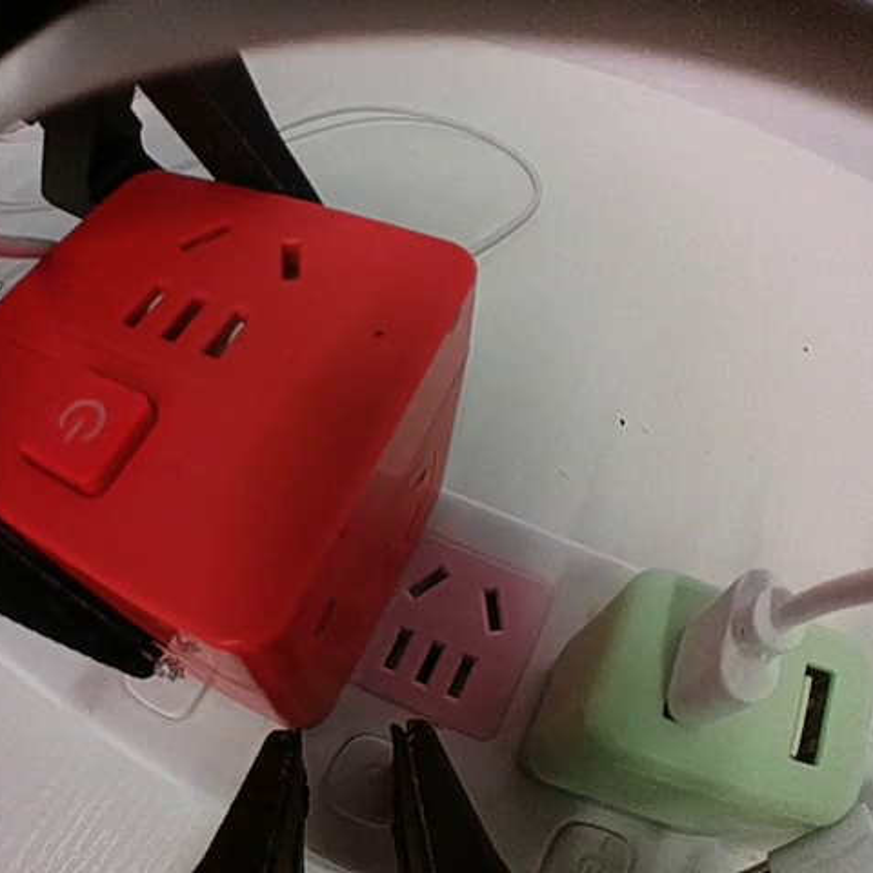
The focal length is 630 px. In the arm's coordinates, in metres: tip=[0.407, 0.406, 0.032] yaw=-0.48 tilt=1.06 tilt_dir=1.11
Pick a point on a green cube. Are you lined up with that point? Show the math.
Green cube: pixel (732, 777)
Where the gripper would land if lowered vertically: (349, 757)
Error right in the image ≈ 0.045 m
Error up in the image ≈ -0.011 m
Image right, in the arm's axes = (cos(yaw), sin(yaw)) = (cos(-0.48), sin(-0.48)) = (0.887, -0.462)
Image up, in the arm's axes = (-sin(yaw), cos(yaw)) = (0.462, 0.887)
Move = error right · image right + error up · image up = 0.045 · (0.887, -0.462) + (-0.011) · (0.462, 0.887) = (0.035, -0.031) m
Target = tip + move = (0.407, 0.406) + (0.035, -0.031) = (0.442, 0.375) m
Length of the move = √(0.035² + (-0.031)²) = 0.047 m
Lined up (within 0.02 m)? 0.047 ≥ 0.02, so no
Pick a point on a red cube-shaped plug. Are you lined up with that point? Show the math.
Red cube-shaped plug: pixel (206, 404)
Where the gripper would land if lowered vertically: (349, 757)
Error right in the image ≈ -0.011 m
Error up in the image ≈ 0.030 m
Image right, in the arm's axes = (cos(yaw), sin(yaw)) = (cos(-0.48), sin(-0.48)) = (0.887, -0.462)
Image up, in the arm's axes = (-sin(yaw), cos(yaw)) = (0.462, 0.887)
Move = error right · image right + error up · image up = -0.011 · (0.887, -0.462) + 0.030 · (0.462, 0.887) = (0.004, 0.032) m
Target = tip + move = (0.407, 0.406) + (0.004, 0.032) = (0.411, 0.438) m
Length of the move = √(0.004² + 0.032²) = 0.032 m
Lined up (within 0.02 m)? 0.032 ≥ 0.02, so no
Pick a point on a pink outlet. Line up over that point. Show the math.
Pink outlet: pixel (448, 653)
Where the gripper would land if lowered vertically: (349, 757)
Error right in the image ≈ 0.018 m
Error up in the image ≈ 0.019 m
Image right, in the arm's axes = (cos(yaw), sin(yaw)) = (cos(-0.48), sin(-0.48)) = (0.887, -0.462)
Image up, in the arm's axes = (-sin(yaw), cos(yaw)) = (0.462, 0.887)
Move = error right · image right + error up · image up = 0.018 · (0.887, -0.462) + 0.019 · (0.462, 0.887) = (0.025, 0.009) m
Target = tip + move = (0.407, 0.406) + (0.025, 0.009) = (0.432, 0.415) m
Length of the move = √(0.025² + 0.009²) = 0.027 m
Lined up already (within 0.02 m)? 0.027 ≥ 0.02, so no
